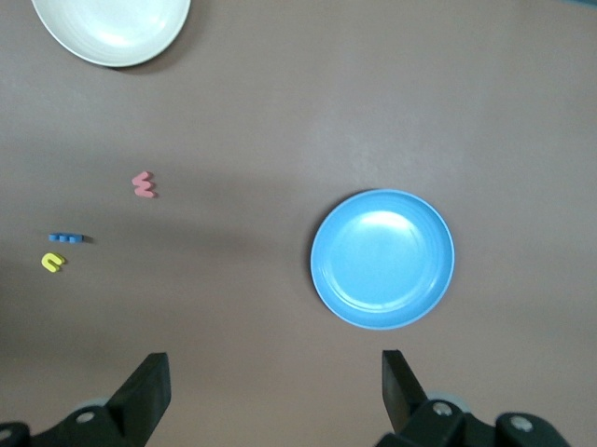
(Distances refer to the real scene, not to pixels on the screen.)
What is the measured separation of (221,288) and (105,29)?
379 millimetres

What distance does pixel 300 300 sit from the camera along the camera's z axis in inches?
20.62

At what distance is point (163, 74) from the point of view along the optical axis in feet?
1.56

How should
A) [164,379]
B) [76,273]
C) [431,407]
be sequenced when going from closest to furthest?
[431,407] < [164,379] < [76,273]

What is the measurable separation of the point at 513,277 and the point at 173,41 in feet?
1.88

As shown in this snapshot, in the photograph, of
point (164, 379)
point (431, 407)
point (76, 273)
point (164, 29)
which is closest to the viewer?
point (431, 407)

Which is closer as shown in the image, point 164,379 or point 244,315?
point 164,379

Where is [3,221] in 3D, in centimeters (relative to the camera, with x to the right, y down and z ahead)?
(-42.0, -0.5, 50.5)

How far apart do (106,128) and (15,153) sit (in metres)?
0.13

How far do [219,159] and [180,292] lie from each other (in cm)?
20.0

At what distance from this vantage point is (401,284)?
20.31 inches

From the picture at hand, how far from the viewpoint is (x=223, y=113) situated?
1.591 feet

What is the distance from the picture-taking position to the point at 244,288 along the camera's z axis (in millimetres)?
521

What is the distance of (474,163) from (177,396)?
0.55 metres

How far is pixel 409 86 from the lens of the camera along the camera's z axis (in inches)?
18.89

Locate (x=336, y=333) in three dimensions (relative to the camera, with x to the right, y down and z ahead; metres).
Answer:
(0.052, 0.161, 0.531)

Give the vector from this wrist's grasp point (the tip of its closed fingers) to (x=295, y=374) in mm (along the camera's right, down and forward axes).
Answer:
(3, 166, 377)

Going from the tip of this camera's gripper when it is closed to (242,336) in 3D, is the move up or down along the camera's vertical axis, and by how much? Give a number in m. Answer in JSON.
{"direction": "down", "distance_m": 0.105}

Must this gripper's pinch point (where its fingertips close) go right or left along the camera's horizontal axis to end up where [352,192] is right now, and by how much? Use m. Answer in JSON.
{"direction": "right", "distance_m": 0.082}

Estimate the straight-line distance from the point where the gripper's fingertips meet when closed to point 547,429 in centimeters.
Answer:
10.3

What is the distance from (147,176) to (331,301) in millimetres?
307

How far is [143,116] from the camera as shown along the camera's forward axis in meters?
0.48

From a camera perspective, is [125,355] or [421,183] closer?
[421,183]

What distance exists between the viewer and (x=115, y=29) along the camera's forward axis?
46.8cm

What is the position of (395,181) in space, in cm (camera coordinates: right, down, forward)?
(13.2, -6.1, 49.9)

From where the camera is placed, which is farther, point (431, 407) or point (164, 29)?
point (164, 29)

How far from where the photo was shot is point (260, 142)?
491 mm
